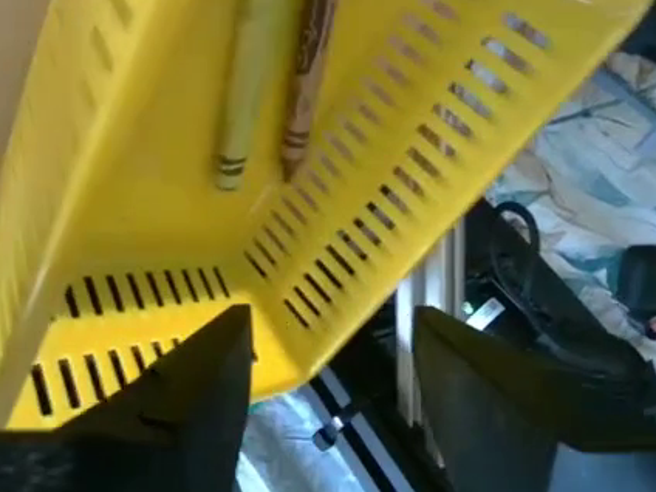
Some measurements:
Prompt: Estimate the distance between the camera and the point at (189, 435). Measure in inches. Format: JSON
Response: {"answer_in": 2.4}

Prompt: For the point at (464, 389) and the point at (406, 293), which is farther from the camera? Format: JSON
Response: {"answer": "point at (406, 293)"}

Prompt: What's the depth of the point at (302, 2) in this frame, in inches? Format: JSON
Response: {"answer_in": 5.0}

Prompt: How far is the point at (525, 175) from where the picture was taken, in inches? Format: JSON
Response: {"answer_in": 64.1}

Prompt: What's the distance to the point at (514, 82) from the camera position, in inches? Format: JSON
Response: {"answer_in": 5.0}

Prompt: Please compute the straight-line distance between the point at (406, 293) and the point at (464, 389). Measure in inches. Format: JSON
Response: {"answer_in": 4.4}

